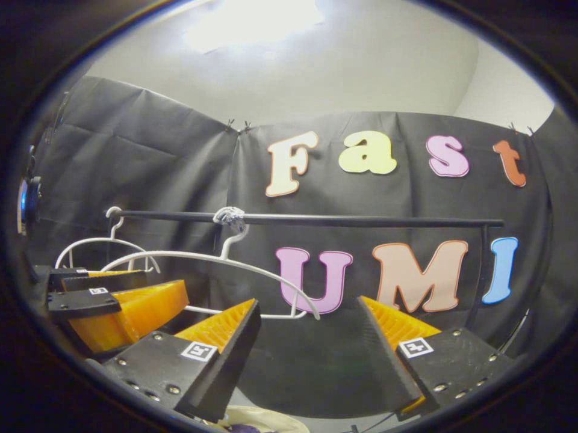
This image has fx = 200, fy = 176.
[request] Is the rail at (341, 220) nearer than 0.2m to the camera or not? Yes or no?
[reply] no
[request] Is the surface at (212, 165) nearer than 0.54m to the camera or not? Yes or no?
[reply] no
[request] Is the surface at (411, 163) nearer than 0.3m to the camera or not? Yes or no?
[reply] no
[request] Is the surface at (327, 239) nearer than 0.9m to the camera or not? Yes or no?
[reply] yes
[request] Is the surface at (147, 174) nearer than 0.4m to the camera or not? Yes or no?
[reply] no
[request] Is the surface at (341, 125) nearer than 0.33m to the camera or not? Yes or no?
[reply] no
